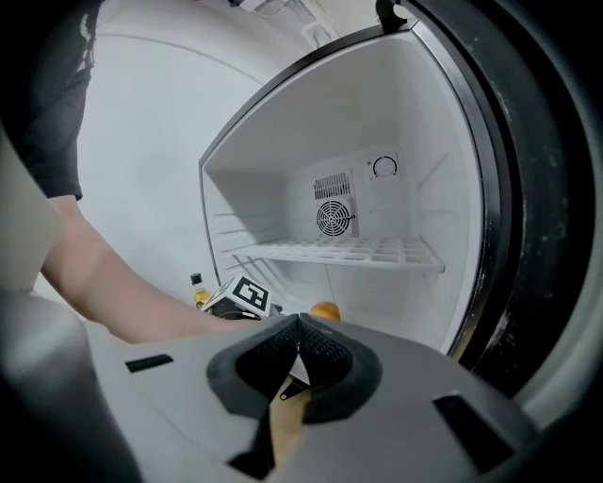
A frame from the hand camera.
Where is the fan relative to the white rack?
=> The fan is on the back wall, just above the white rack.
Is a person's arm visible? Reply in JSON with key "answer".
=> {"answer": "yes"}
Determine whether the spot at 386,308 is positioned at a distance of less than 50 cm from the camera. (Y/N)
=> Y
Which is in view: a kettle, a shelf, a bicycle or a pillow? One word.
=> Shelf
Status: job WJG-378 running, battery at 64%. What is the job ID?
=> WJG-378
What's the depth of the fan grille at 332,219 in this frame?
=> 29.9 cm
